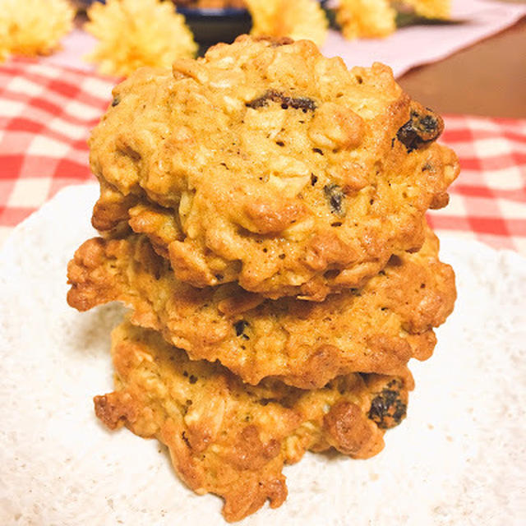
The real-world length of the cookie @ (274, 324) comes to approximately 3 in.
